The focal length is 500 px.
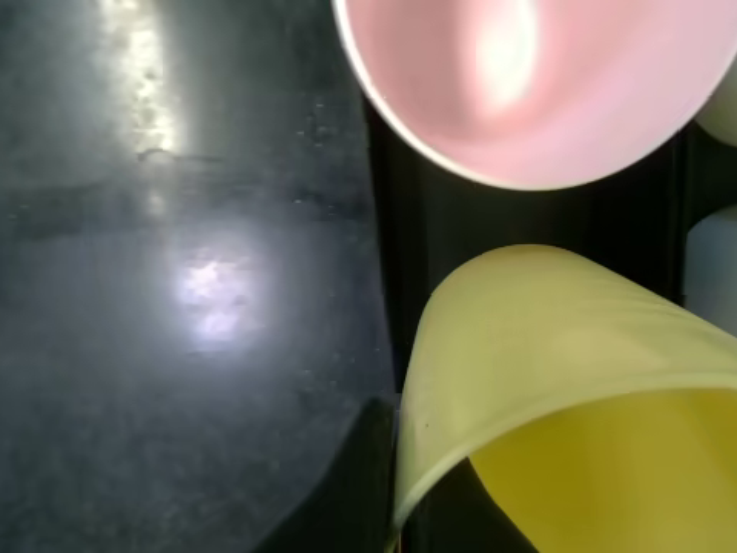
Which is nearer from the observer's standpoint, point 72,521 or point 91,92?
point 91,92

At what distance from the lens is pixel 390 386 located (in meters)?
0.19

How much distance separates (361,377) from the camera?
0.632ft

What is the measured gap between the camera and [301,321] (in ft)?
0.61

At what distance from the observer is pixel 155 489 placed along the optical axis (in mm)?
203

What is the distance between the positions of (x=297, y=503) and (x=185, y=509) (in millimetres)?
47

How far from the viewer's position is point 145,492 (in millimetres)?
203

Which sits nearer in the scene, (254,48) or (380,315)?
(254,48)

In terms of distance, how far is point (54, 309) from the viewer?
0.18 m

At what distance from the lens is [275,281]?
0.18 m

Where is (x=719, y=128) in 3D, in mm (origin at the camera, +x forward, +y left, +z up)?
(153, -109, 46)

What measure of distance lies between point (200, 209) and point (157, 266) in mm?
26

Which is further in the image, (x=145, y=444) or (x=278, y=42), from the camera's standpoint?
(x=145, y=444)

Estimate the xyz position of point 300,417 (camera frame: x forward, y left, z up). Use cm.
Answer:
(19.6, 2.7, -5.5)

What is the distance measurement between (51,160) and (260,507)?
6.04 inches

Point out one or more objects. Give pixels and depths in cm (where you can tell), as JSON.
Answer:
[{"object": "pink cup", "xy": [538, 77], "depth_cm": 15.8}, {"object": "tilted yellow cup", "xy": [614, 407]}]

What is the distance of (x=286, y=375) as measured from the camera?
0.19 m

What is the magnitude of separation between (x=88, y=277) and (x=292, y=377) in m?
0.08
